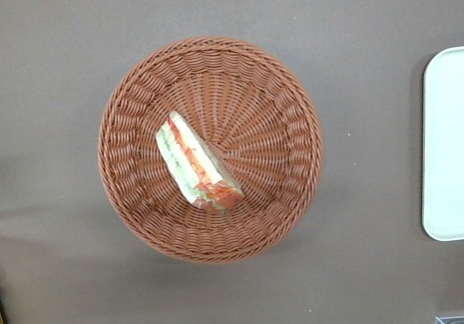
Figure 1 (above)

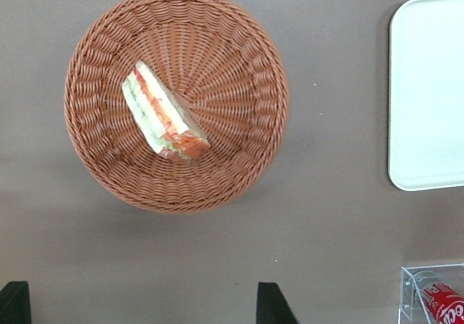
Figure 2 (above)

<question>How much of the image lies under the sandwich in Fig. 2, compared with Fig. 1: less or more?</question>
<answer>More</answer>
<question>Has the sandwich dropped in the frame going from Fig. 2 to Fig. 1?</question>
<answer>Yes</answer>
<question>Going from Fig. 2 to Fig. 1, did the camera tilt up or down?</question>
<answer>Up</answer>
